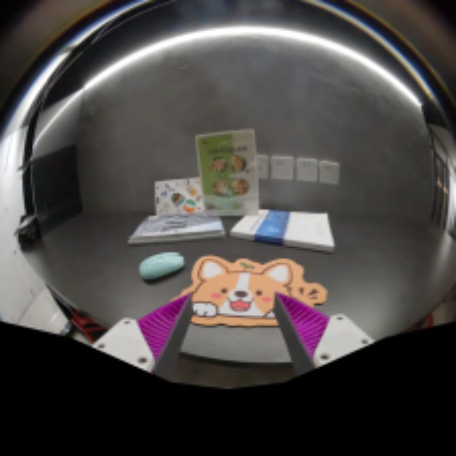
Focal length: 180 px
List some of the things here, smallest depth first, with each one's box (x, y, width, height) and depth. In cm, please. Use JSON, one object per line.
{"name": "orange corgi mat", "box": [179, 256, 149, 72], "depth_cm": 30.7}
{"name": "teal computer mouse", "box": [138, 252, 47, 29], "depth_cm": 34.6}
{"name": "white book", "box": [230, 210, 104, 42], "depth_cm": 51.4}
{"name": "white book", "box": [128, 216, 98, 28], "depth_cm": 56.8}
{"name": "green menu sign", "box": [195, 130, 64, 86], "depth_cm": 59.8}
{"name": "white wall socket", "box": [320, 161, 20, 24], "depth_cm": 61.3}
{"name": "white wall socket", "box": [297, 159, 23, 22], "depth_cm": 62.9}
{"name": "white wall socket", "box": [271, 157, 24, 22], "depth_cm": 64.4}
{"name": "white wall socket", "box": [256, 155, 13, 24], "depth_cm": 64.7}
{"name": "white patterned card", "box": [155, 177, 49, 39], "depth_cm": 71.2}

